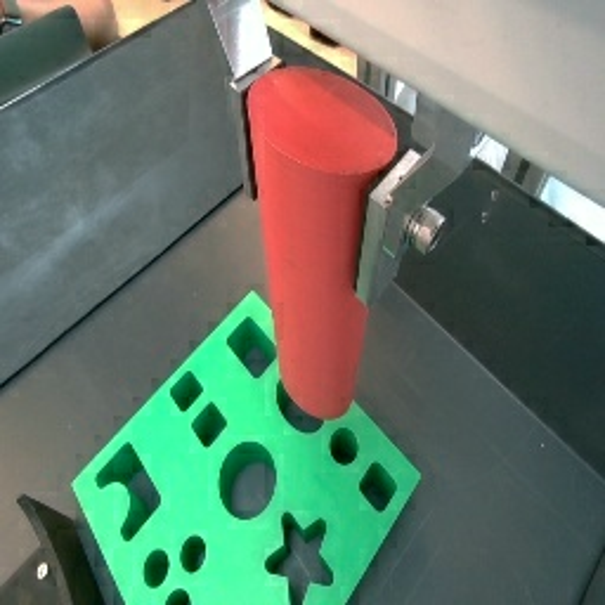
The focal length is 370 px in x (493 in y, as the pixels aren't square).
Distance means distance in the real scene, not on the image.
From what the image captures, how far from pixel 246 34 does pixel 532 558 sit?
1.295ft

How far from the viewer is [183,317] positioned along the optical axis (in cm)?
47.3

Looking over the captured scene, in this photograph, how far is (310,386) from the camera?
7.42 inches

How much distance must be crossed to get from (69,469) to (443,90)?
0.452m

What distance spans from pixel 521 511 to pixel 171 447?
33.7 centimetres

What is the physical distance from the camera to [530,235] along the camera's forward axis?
319 mm

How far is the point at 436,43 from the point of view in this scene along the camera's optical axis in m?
0.071

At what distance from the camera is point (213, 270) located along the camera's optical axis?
50.5cm

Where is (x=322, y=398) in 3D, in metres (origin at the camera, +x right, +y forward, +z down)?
(0.014, 0.195, 0.038)

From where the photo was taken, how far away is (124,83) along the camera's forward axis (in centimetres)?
49.8

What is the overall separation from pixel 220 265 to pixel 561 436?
42.3 centimetres

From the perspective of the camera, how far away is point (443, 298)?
42.3 cm

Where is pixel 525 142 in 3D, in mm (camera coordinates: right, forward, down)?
(43, 68, -22)

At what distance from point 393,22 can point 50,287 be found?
50.8 cm

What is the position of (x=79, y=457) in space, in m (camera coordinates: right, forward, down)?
(-0.236, 0.399, 0.127)

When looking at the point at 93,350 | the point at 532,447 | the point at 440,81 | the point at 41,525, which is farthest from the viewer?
the point at 93,350

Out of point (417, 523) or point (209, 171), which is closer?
point (417, 523)

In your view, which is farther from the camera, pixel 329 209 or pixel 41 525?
pixel 41 525

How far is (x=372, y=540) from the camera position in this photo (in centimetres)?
30.3

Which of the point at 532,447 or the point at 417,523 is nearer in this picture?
the point at 417,523

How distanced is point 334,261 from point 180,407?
0.309 m

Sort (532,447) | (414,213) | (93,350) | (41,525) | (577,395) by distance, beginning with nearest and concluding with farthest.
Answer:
(414,213) < (41,525) < (577,395) < (532,447) < (93,350)

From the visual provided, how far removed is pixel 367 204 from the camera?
0.390ft
